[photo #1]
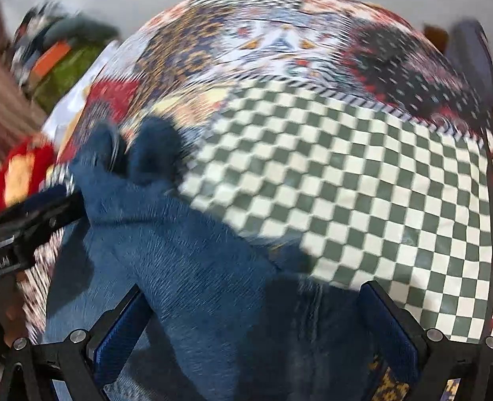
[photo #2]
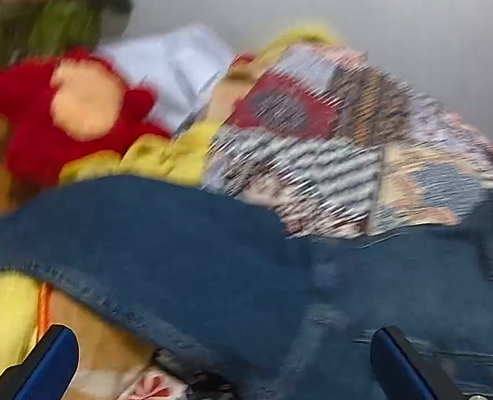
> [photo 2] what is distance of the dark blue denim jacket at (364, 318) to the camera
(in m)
0.283 m
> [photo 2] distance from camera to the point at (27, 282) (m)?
0.214 m
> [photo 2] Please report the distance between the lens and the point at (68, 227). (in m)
0.268 m
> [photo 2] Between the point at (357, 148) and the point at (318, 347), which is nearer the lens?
The point at (318, 347)
